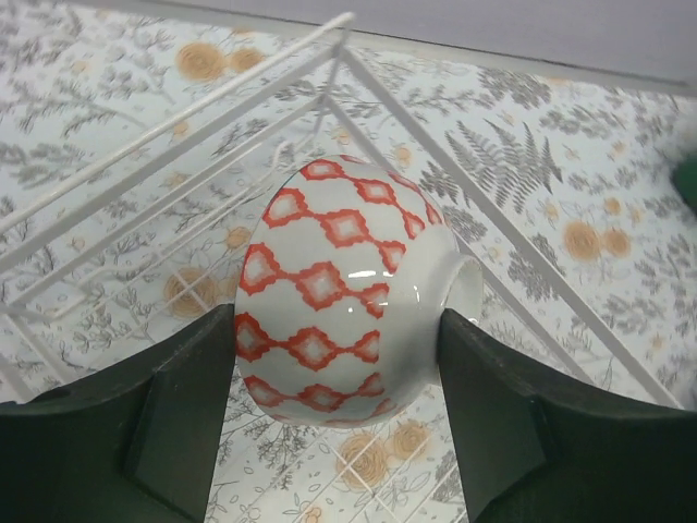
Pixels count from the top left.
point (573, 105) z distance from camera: 17.5 inches.
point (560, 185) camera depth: 16.4 inches.
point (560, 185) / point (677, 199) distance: 5.6 inches.
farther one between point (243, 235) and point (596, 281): Point (596, 281).
